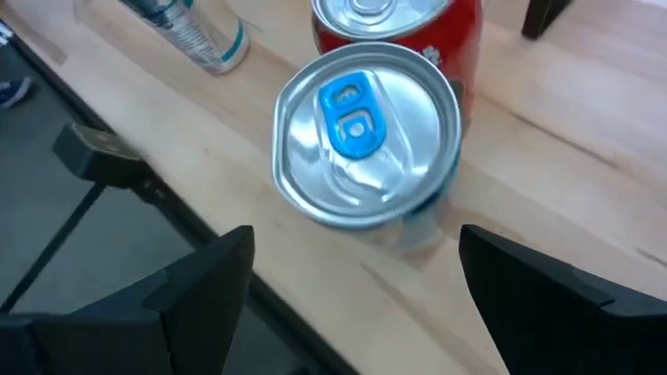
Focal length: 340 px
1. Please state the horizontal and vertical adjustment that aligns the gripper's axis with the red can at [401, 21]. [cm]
right 1.2 cm / up 6.7 cm
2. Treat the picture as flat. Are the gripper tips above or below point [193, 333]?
above
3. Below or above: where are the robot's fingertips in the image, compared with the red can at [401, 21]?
below
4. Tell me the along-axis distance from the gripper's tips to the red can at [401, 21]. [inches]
1.0 in
